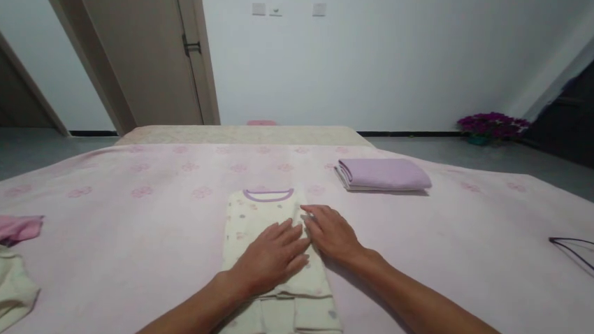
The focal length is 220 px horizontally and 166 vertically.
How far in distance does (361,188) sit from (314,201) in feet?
0.454

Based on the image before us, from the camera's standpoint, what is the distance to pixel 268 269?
32.2 centimetres

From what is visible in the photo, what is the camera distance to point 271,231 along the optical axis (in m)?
0.402

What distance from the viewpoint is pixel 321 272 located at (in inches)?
14.67

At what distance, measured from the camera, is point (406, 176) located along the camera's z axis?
59.9cm

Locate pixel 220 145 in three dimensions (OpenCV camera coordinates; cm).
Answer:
(-29.4, -10.9, 80.5)

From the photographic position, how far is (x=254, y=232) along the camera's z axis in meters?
0.426

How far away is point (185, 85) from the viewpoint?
178.5 cm

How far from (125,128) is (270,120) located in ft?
4.322

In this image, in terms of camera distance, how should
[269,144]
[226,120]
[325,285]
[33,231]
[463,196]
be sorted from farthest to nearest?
[226,120]
[269,144]
[463,196]
[33,231]
[325,285]

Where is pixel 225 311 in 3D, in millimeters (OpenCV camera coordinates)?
(-90, 239, 273)

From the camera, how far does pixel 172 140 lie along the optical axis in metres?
0.824

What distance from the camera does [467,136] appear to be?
2314 millimetres

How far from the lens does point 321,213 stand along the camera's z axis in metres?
0.411

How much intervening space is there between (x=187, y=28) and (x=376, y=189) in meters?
1.887

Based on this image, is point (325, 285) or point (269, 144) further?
point (269, 144)

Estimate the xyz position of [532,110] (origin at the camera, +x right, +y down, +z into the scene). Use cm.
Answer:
(209.3, -67.2, 210.6)

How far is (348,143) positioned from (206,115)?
154.6cm

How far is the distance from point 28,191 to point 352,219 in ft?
2.637

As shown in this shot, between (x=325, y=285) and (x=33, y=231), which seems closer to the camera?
(x=325, y=285)

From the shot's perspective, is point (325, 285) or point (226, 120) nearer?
point (325, 285)

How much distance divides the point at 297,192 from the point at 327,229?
0.193 meters

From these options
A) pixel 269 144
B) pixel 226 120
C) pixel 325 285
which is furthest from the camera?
pixel 226 120
